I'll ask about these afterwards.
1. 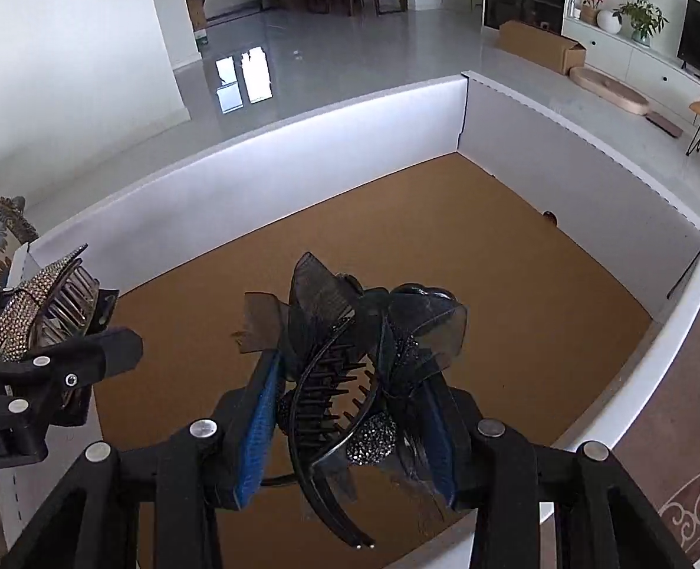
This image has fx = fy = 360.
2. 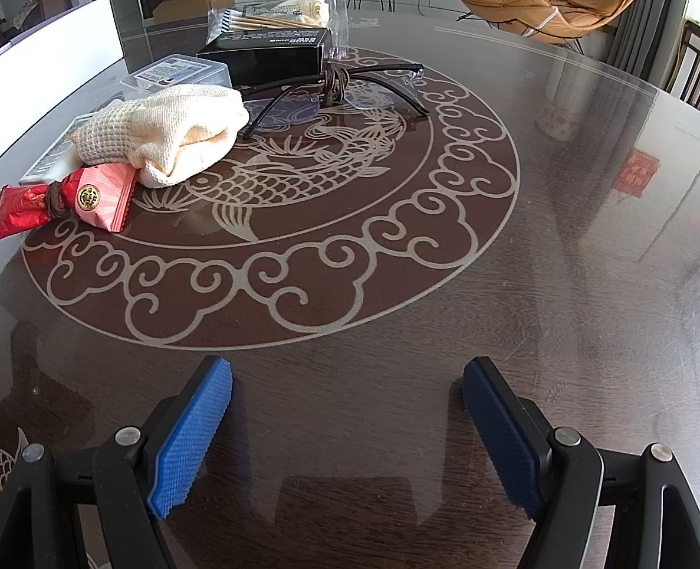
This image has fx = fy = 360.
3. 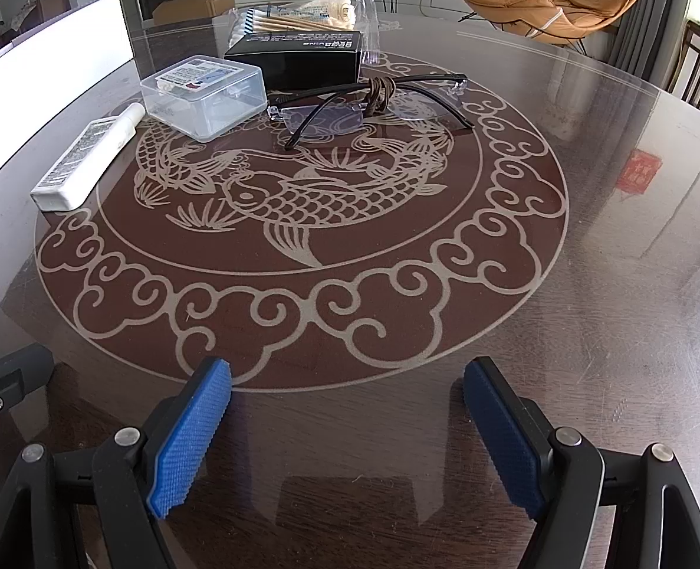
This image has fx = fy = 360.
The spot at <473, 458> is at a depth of 11 cm.
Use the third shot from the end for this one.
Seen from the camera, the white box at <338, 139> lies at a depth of 30 cm.
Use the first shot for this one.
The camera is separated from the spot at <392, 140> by 33 cm.
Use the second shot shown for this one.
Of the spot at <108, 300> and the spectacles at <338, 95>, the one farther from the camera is the spectacles at <338, 95>.
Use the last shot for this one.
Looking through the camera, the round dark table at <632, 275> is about 15 cm away.
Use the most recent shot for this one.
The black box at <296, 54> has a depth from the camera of 22 cm.
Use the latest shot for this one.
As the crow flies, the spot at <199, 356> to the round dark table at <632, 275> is 21 cm.
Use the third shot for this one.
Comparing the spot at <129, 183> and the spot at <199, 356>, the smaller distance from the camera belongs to the spot at <199, 356>.
